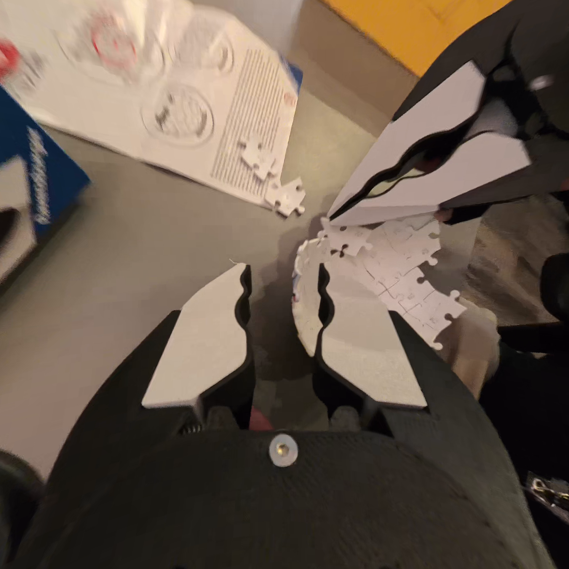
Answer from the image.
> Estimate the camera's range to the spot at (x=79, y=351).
14.4 cm.
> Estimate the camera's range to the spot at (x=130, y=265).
15.9 cm.
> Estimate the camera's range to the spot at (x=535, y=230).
166.9 cm.
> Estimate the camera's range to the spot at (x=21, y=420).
13.1 cm.
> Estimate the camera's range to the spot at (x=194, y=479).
4.5 cm.
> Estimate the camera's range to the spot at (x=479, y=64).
12.0 cm.
